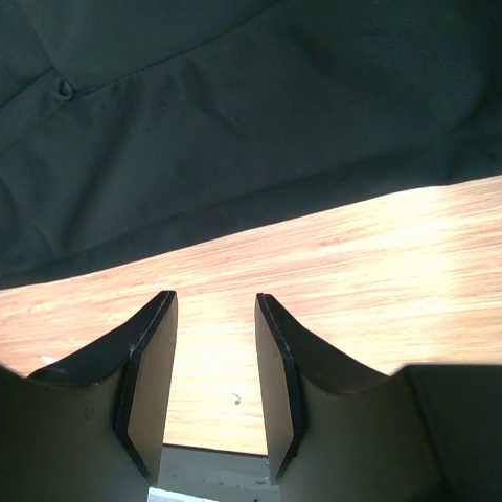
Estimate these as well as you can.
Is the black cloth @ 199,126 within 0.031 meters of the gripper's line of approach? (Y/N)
Y
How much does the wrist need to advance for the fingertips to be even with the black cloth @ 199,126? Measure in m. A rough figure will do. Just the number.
0.10
